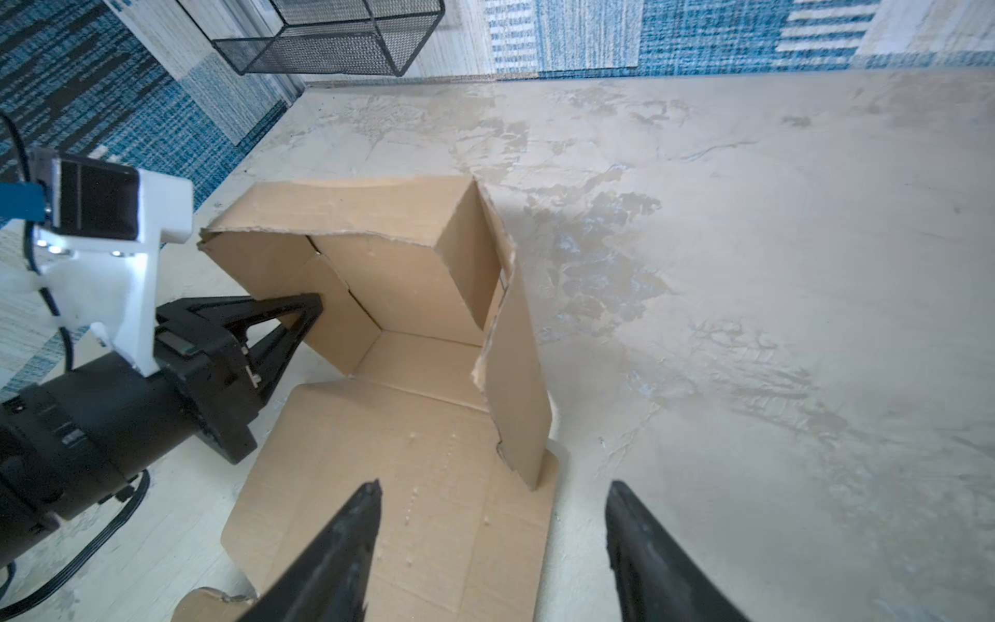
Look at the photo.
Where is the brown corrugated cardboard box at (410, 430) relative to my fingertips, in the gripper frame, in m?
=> Measured from the fingertips in the gripper frame, the brown corrugated cardboard box at (410, 430) lies 0.062 metres left, 0.118 metres down and 0.144 metres forward.
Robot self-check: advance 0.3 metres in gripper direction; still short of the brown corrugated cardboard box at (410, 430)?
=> No.
